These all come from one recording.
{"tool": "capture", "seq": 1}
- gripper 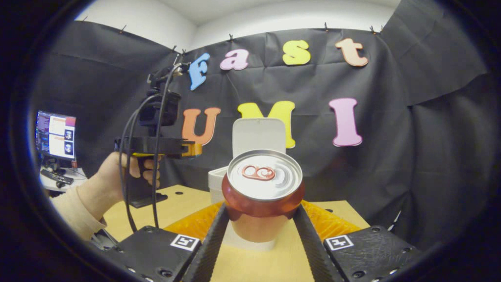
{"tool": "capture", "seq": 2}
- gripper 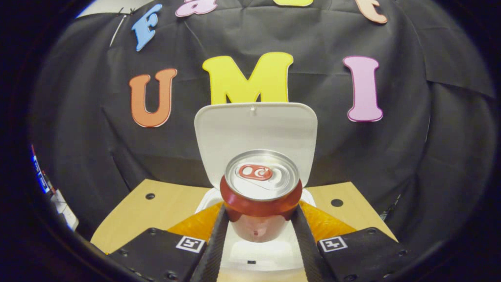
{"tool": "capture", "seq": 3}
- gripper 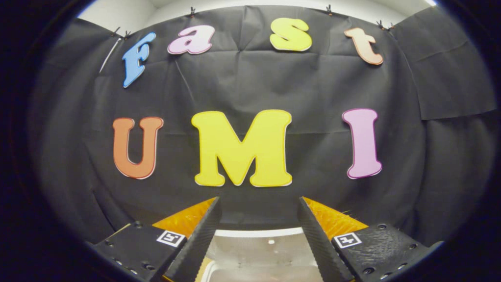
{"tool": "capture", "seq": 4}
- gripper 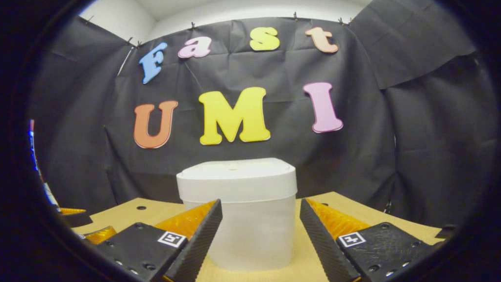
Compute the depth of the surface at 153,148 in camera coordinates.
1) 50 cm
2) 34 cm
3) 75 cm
3
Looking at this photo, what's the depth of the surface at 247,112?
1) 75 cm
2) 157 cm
1
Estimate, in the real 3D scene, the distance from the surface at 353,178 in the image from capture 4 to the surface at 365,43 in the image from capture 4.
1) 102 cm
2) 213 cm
1
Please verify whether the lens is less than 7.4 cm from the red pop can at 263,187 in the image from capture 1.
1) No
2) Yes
1
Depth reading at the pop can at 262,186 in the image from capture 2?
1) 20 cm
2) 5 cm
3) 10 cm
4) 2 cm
3
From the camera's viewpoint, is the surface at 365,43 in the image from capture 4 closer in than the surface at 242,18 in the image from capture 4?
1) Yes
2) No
1
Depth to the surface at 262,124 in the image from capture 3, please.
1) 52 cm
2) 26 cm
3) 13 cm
1
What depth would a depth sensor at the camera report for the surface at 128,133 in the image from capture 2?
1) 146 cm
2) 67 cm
2
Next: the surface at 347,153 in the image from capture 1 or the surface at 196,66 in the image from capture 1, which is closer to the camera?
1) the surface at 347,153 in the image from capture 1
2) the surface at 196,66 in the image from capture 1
1
